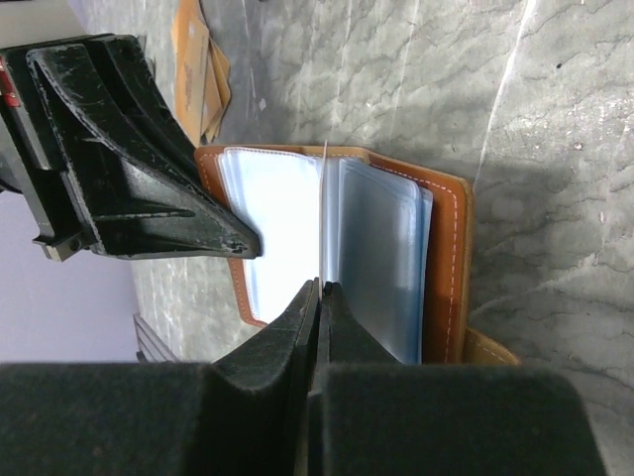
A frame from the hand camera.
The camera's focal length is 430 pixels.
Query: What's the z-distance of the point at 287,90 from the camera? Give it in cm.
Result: 20.7
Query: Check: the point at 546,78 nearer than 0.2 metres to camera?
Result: yes
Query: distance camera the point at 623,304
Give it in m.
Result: 0.099
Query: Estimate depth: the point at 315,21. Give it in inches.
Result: 7.1
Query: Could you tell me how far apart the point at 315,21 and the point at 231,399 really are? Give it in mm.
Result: 175
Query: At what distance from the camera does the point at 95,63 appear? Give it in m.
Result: 0.198
